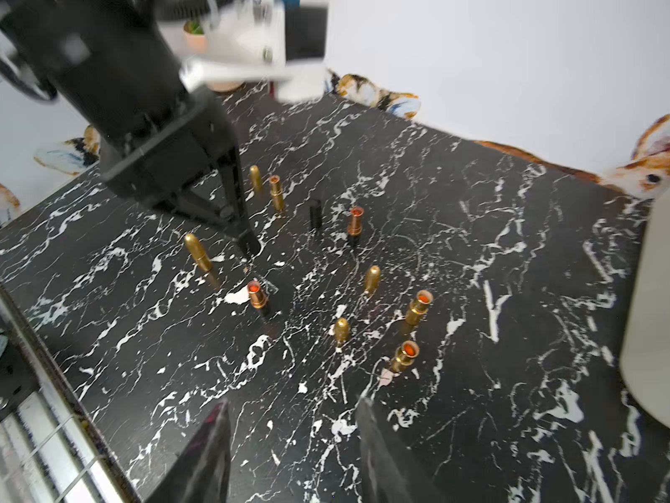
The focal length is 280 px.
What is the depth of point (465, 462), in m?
0.28
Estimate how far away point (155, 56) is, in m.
0.13
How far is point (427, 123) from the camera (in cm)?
57.9
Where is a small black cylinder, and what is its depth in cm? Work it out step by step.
Pixel: (314, 203)
Endpoints: (314, 198), (315, 229)
Size in pixels = √((315 − 314)² + (229 − 198)²) = 31 px
True size ≈ 4.7 cm
Depth = focal length × true size / size in pixels = 280 × 4.7 / 31 = 42.5 cm
